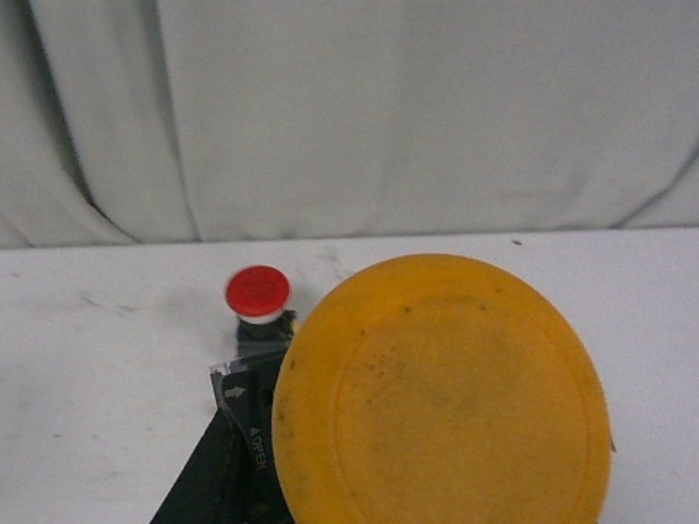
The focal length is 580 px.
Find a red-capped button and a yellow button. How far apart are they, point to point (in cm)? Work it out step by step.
Red-capped button: at (260, 289), depth: about 34.3 cm
Yellow button: at (441, 424), depth: about 6.4 cm
Gap across the image: about 2.7 cm
Depth gap = 34.3 - 6.4 = 27.9 cm
Total distance = sqrt(gap across the image^2 + depth gap^2) = sqrt(2.7^2 + 27.9^2) = 28.0 cm
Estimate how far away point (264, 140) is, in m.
0.378
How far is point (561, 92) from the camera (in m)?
0.344
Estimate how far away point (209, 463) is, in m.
0.078
